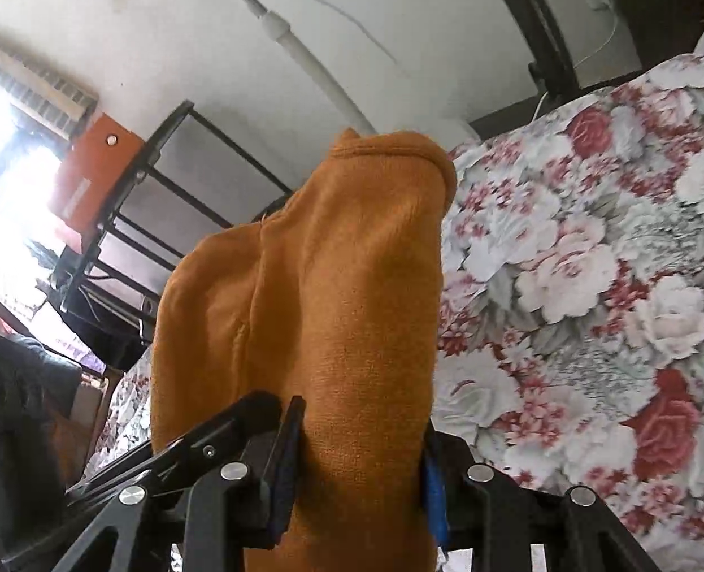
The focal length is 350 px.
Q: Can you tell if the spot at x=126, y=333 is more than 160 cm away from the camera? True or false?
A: False.
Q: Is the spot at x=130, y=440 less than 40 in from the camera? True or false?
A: True.
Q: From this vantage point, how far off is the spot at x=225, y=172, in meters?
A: 0.905 m.
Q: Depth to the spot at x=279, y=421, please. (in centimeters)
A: 13.2 cm.
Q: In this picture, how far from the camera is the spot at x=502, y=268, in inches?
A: 12.4 in.
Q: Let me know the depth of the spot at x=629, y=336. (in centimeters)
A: 20.7 cm.
